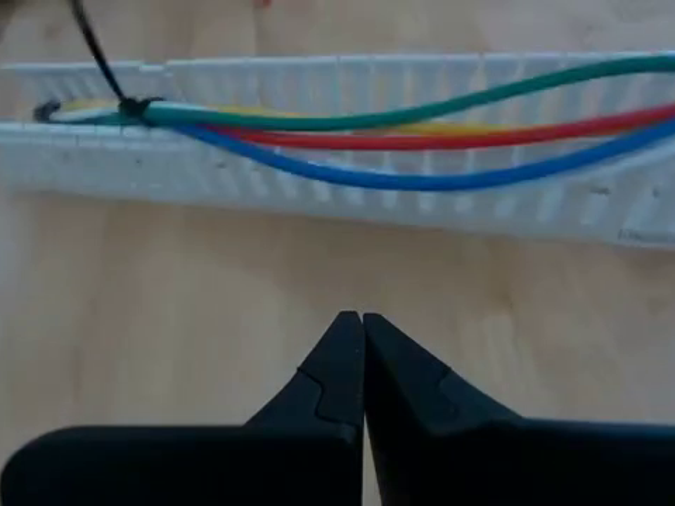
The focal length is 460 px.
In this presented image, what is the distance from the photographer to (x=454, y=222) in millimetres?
199

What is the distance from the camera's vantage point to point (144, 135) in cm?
20.1

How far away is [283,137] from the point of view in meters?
0.19

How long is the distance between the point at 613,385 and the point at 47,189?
28.8 cm

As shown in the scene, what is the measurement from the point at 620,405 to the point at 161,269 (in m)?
0.19

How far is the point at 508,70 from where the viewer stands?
0.20 metres

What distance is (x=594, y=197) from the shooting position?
0.17 meters

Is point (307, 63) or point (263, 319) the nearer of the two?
point (263, 319)

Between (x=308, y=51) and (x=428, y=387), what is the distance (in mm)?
265

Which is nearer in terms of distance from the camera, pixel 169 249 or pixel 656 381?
pixel 656 381

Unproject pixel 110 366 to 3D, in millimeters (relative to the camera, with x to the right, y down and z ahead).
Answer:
(-96, 48, 186)

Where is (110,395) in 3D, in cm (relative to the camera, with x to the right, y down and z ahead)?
(-9.2, 5.8, 17.8)

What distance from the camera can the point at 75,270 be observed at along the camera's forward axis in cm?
21.7

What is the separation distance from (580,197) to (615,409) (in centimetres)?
7.5

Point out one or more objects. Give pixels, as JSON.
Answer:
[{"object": "cables", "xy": [449, 134]}]

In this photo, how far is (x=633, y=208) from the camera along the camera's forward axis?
0.568 feet

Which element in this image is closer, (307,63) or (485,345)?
(485,345)

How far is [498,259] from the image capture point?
0.633ft
